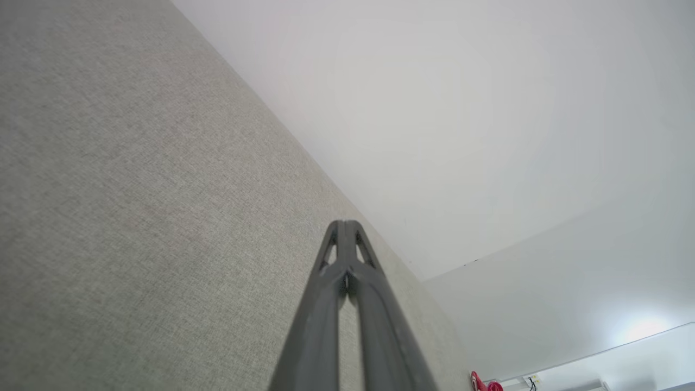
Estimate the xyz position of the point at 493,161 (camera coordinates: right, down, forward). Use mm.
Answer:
(349, -54, 632)

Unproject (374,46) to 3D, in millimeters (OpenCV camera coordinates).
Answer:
(53, -262, 510)

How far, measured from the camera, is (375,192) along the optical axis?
69.3cm

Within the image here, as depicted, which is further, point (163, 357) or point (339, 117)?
point (339, 117)

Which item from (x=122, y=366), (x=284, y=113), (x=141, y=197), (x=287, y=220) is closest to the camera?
(x=122, y=366)

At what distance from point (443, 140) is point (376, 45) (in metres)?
0.254

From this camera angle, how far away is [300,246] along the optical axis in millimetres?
285

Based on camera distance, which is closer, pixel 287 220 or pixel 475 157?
pixel 287 220

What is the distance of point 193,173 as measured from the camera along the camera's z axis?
0.223 metres

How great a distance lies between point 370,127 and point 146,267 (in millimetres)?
505

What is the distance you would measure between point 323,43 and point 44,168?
0.464 metres

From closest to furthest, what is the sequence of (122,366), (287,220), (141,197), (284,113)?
(122,366) < (141,197) < (287,220) < (284,113)

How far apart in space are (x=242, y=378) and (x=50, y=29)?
28.9 centimetres

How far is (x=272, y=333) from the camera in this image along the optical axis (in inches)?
8.07

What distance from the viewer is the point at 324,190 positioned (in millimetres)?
414

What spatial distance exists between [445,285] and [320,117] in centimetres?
68.5

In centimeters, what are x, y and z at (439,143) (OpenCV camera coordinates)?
(21.3, -9.5, 61.4)

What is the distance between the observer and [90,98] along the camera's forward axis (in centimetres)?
18.6

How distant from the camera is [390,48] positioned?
0.510m

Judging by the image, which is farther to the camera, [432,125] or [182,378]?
[432,125]

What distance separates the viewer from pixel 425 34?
0.497 m

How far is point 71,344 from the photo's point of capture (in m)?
0.121

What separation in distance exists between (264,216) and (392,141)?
42.1cm
